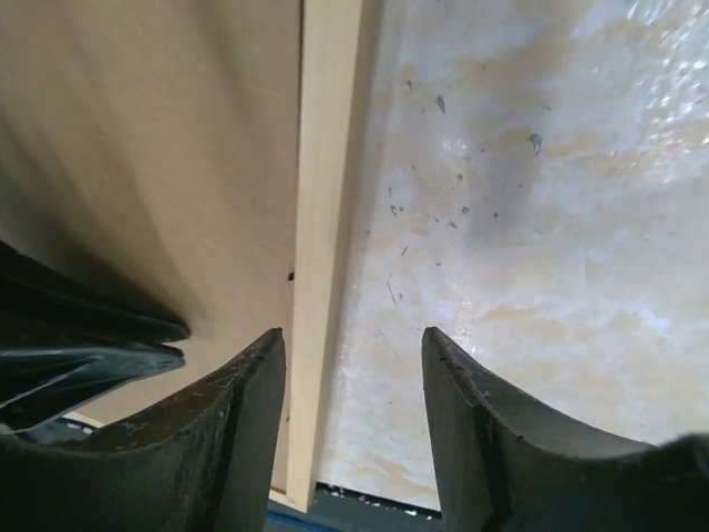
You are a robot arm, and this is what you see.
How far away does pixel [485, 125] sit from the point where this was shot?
Approximately 141 mm
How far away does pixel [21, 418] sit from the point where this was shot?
Approximately 219 mm
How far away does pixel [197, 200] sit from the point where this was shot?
Approximately 193 mm
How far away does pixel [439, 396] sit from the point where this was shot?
Approximately 113 mm
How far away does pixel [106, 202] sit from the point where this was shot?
Approximately 210 mm
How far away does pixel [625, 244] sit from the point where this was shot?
Approximately 149 mm
